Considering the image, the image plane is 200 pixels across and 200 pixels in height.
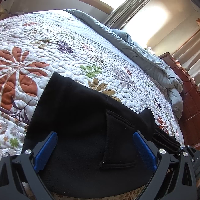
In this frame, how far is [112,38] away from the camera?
855 millimetres

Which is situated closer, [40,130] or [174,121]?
[40,130]

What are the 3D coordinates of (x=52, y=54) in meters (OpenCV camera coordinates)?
(-0.122, -0.122, 0.202)

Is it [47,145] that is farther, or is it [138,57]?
[138,57]

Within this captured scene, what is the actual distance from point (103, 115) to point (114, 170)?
3.60 inches

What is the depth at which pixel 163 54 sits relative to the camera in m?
1.462

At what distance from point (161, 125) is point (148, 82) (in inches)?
16.18

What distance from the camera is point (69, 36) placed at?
0.361m

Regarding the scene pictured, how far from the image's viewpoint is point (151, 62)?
0.821 metres

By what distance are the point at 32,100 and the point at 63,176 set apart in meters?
0.114

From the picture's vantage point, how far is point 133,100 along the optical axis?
1.088 feet

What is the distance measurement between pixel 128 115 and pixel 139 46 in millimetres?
1152

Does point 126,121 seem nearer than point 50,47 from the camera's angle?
Yes

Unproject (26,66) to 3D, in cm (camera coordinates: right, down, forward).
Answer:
(-14.2, -6.7, 13.3)

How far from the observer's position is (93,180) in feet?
0.295

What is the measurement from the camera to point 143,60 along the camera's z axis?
0.850 meters

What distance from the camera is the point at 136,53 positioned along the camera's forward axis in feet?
2.798
